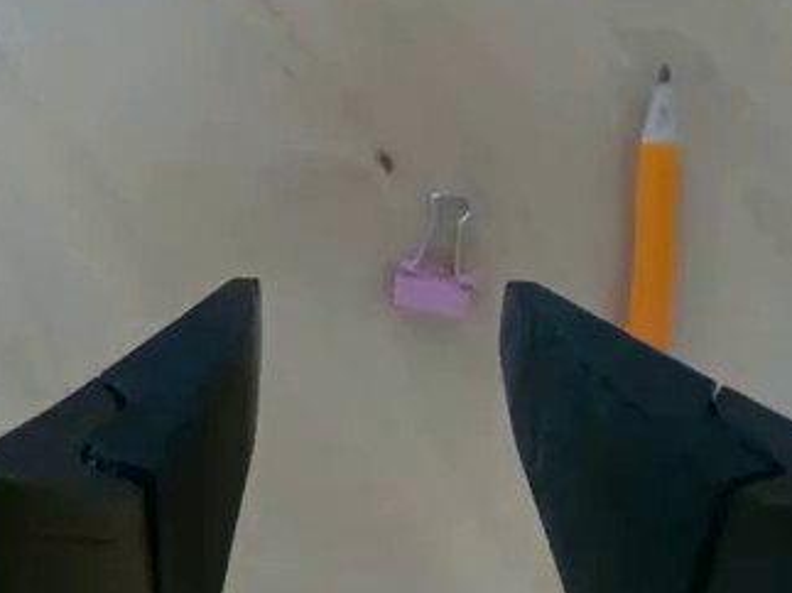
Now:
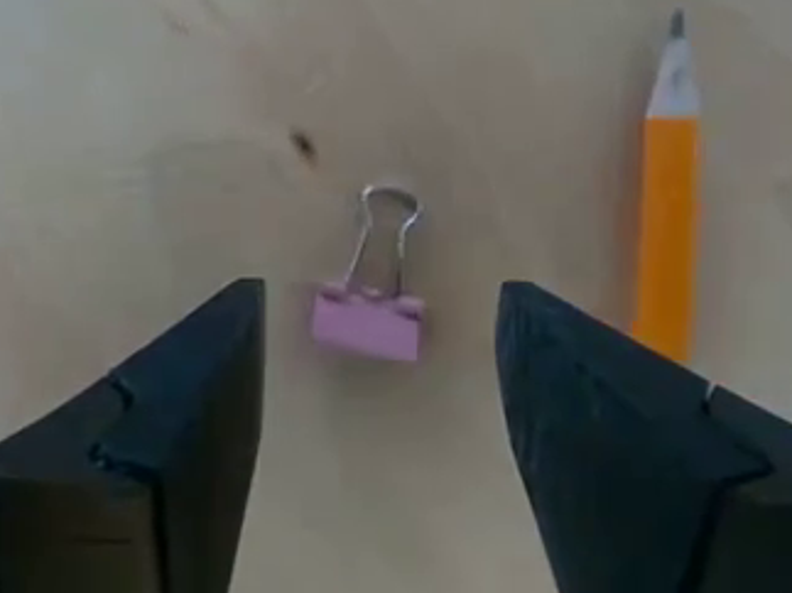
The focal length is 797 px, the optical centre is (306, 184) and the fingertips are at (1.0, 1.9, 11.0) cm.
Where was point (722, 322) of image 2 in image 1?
[699, 296]
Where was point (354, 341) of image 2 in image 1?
[425, 306]
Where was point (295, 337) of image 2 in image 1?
[381, 302]
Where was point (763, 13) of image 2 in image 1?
[731, 63]
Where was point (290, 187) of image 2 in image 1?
[373, 191]
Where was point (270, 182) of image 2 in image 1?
[358, 188]
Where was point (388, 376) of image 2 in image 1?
[451, 330]
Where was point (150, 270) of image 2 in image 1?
[269, 253]
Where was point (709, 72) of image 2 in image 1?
[691, 107]
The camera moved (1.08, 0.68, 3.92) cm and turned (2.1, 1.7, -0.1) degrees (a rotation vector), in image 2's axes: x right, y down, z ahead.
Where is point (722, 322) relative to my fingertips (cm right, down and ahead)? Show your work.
Same point in image 1: (699, 296)
Lens distortion: small
Without the rotation = (699, 296) rotated by (-2.1, -1.7, 0.1) degrees = (672, 325)
Disparity in x = 672 - 722 = -50 px
Pixels from centre = 672 - 306 = 366 px
Depth = (focal length * move right - pixels from centre * move ahead) / disparity = (797 * 1.08 - 366 * 3.92) / (-50) = (860.76 - 1434.72) / (-50) = -573.96 / (-50) = 11.5 cm
Right of the camera = (x - centre x) * depth / focal length = (722 - 306) * 11.5 / 797 = 6.0 cm
Down from the camera = (y - centre y) * depth / focal length = (322 - 184) * 11.5 / 797 = 2.0 cm
Offset = (right, down, depth) - fingertips = (6.0, 2.0, 11.5) - (1.0, 1.9, 11.0) = (5.0, 0.1, 0.5) cm
Would closing now pinch that exact spot? maybe
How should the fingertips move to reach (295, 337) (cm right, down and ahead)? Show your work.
Same point in image 1: (381, 302)
Lens distortion: small
Without the rotation = (381, 302) rotated by (-2.1, -1.7, 0.1) degrees = (357, 332)
Disparity in x = 357 - 295 = 62 px
Pixels from centre = 357 - 306 = 51 px
Depth = (focal length * move right - pixels from centre * move ahead) / disparity = (797 * 1.08 - 51 * 3.92) / 62 = (860.76 - 199.92) / 62 = 660.84 / 62 = 10.7 cm
Right of the camera = (x - centre x) * depth / focal length = (295 - 306) * 10.7 / 797 = -0.1 cm
Down from the camera = (y - centre y) * depth / focal length = (337 - 184) * 10.7 / 797 = 2.1 cm
Offset = (right, down, depth) - fingertips = (-0.1, 2.1, 10.7) - (1.0, 1.9, 11.0) = (-1.1, 0.2, -0.3) cm
Would closing now pinch that exact spot? yes
